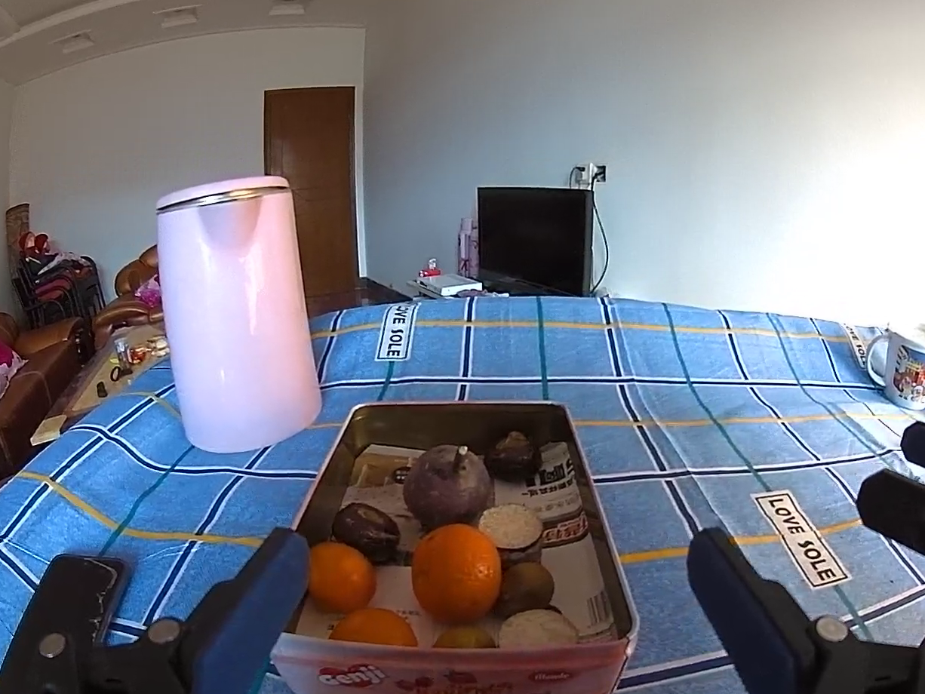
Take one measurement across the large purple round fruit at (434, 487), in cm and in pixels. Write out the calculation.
Actual span ~ 5.0 cm
Edge pixels: (403, 493), (490, 479)
Apparent span = sqrt((490 - 403)**2 + (493 - 479)**2) = 88 px
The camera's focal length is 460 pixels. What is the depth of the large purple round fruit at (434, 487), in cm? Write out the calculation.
Depth = focal length * actual span / apparent span = 460 * 5.0 / 88 = 26.1 cm
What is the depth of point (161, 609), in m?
0.18
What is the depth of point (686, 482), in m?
0.31
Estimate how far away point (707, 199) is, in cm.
134.3
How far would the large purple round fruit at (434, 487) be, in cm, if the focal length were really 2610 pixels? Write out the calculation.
Depth = focal length * actual span / apparent span = 2610 * 5.0 / 88 = 148.3 cm
